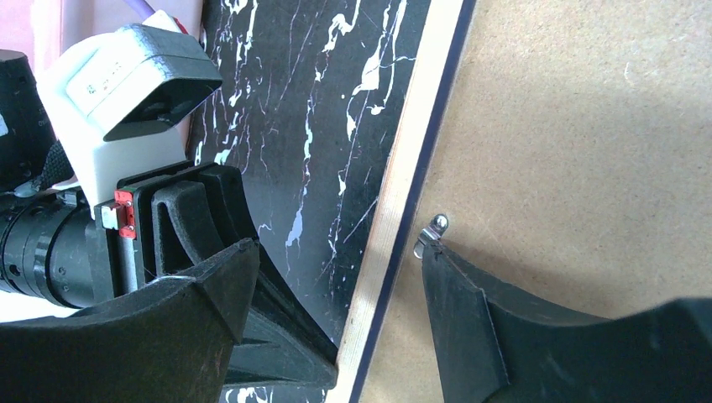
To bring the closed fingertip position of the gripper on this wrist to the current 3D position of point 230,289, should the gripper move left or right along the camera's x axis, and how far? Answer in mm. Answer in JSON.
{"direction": "left", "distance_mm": 32}

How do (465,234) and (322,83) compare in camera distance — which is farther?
(322,83)

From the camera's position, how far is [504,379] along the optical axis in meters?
0.07

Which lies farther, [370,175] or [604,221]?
[370,175]

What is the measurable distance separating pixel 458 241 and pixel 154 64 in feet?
0.43

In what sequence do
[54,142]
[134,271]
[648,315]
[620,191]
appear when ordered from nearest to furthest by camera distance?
[648,315]
[620,191]
[134,271]
[54,142]

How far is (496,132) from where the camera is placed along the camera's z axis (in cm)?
13.3

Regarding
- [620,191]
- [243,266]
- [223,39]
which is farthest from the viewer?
[223,39]

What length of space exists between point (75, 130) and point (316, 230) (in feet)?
0.42

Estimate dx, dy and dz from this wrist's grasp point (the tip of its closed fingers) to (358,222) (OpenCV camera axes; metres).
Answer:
(0.009, -0.008, 0.050)

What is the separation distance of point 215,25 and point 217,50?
0.077 feet

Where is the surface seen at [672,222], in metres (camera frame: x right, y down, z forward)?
(0.085, 0.005, 0.097)

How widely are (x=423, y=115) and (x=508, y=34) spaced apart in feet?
0.14

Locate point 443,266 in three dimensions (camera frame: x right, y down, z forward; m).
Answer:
(0.028, 0.020, 0.116)

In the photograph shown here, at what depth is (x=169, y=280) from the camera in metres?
0.10

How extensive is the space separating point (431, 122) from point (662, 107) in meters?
0.07

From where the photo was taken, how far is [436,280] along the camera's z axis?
12.7 centimetres

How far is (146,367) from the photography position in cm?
7.0

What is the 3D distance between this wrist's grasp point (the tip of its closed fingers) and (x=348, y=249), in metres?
0.06

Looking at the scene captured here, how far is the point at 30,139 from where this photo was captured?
0.16 metres

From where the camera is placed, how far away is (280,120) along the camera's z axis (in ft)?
0.83

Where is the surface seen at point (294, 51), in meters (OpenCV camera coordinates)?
(-0.041, -0.102, 0.240)

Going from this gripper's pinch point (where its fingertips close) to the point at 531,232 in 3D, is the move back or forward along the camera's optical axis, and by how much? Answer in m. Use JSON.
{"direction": "back", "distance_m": 0.025}

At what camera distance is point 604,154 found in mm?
108

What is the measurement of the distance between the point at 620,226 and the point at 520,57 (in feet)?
0.21

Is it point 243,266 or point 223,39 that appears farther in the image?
point 223,39

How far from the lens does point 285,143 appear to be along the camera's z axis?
24.8 cm
